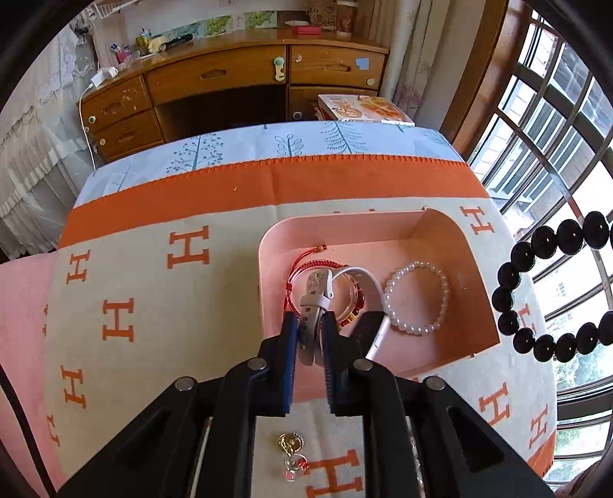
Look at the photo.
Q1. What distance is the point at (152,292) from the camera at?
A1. about 19.0 cm

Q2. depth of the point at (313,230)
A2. about 19.3 cm

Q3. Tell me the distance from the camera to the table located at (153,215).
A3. about 23.0 cm

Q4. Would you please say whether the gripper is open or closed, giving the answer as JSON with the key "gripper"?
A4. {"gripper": "open"}

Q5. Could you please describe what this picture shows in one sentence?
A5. A black gripper reaches over a cloth-covered table towards a pink container holding bracelets and a white-strapped watch, with a wooden desk behind and a barred window to the right.

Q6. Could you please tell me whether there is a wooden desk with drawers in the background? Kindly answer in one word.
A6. Yes

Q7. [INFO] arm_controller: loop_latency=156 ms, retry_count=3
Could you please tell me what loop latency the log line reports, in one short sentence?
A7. The reported loop latency is 156 ms.

